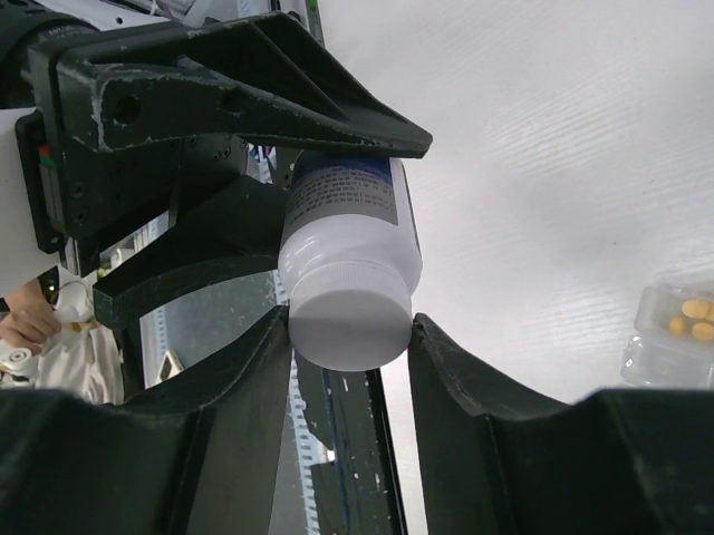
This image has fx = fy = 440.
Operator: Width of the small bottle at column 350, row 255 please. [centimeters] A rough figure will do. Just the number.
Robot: 5
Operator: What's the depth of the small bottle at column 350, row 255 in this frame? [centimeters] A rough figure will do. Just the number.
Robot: 14
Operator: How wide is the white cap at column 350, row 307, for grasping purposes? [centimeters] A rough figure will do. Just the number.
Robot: 4
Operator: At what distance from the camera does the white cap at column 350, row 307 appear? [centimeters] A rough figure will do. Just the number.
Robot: 13
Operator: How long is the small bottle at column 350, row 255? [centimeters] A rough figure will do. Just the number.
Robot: 8
